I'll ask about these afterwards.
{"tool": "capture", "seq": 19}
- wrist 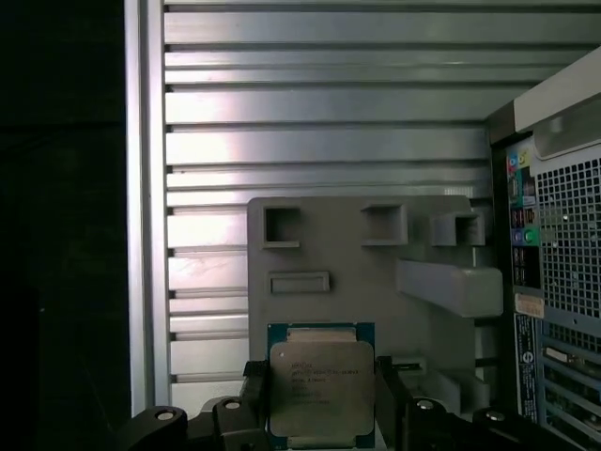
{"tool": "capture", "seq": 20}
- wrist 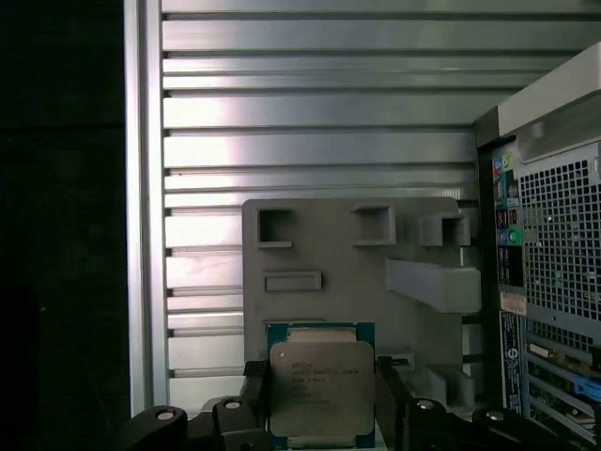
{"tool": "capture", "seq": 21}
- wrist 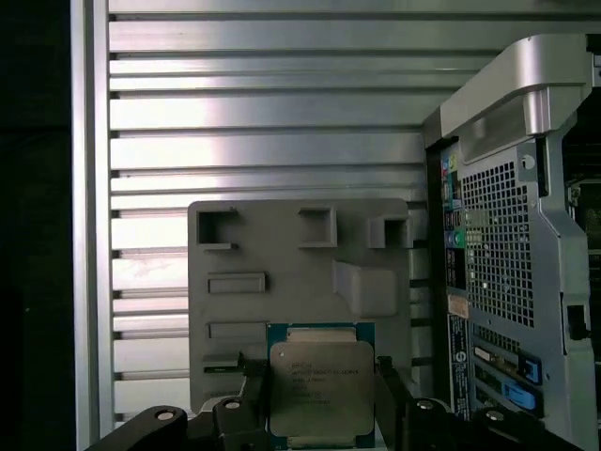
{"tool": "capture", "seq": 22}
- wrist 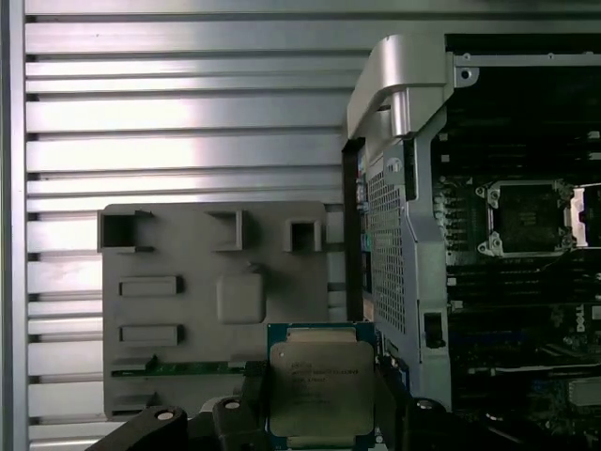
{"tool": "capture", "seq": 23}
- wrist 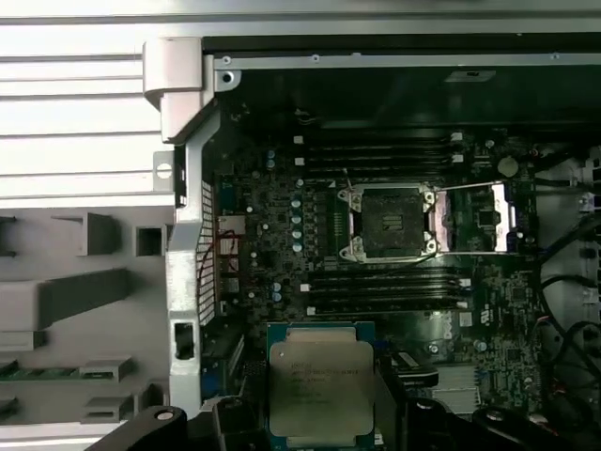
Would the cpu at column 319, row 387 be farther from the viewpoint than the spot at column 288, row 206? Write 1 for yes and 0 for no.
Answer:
0
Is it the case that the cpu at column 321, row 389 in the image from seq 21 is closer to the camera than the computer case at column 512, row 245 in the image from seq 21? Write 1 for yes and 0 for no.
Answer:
1
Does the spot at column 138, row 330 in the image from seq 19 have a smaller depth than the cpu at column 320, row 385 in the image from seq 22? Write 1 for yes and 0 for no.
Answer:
0
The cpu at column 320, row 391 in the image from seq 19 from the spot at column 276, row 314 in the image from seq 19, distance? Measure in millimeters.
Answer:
203 millimeters
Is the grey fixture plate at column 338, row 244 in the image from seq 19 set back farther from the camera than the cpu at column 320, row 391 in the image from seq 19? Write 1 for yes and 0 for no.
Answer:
1
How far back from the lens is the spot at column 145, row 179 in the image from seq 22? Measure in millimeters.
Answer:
372 millimeters
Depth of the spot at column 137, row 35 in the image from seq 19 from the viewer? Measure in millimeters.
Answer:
360 millimeters
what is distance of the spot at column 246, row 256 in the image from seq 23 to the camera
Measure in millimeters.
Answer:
348 millimeters
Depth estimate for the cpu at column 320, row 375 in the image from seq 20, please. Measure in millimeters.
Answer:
150 millimeters
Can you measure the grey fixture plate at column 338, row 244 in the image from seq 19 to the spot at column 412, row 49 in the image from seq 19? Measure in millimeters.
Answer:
211 millimeters
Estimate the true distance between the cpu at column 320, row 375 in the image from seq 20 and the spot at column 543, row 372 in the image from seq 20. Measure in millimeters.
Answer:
280 millimeters
